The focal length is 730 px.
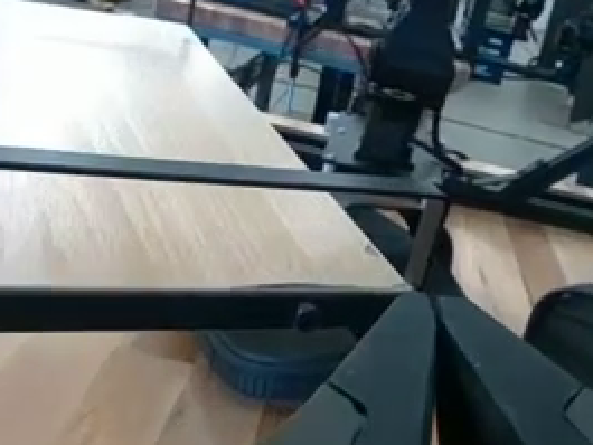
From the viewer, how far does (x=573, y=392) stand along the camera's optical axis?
0.233 ft

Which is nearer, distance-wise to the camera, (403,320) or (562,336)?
(403,320)

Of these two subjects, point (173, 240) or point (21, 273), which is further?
point (173, 240)

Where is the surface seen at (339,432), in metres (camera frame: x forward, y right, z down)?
(0.065, 0.004, 0.019)

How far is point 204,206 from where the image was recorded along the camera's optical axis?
0.779ft

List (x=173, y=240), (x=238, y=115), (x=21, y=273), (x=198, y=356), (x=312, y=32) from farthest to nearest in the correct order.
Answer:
(x=312, y=32) → (x=198, y=356) → (x=238, y=115) → (x=173, y=240) → (x=21, y=273)

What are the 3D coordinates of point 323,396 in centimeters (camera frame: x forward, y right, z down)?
(7.3, 0.3, 1.7)

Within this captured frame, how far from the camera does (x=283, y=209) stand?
24.9 cm

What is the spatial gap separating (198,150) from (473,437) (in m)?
0.228

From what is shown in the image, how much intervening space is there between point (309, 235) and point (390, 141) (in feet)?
1.763

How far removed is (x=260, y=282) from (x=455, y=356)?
4.78 inches

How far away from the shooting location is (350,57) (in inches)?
71.54

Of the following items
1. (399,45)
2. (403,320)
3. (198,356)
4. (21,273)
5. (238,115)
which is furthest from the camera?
(399,45)

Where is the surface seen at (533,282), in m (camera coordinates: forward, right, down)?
(0.595, 0.200, 0.051)

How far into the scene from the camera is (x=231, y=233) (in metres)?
0.224

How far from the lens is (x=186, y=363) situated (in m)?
0.410

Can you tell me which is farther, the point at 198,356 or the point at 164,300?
the point at 198,356

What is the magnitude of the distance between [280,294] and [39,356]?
235 mm

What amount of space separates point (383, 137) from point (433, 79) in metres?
0.081

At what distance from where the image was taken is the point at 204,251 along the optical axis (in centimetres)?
21.1

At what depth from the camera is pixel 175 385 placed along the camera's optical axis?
1.275 ft

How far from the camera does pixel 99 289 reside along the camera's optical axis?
188mm

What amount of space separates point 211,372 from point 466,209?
40.8 centimetres
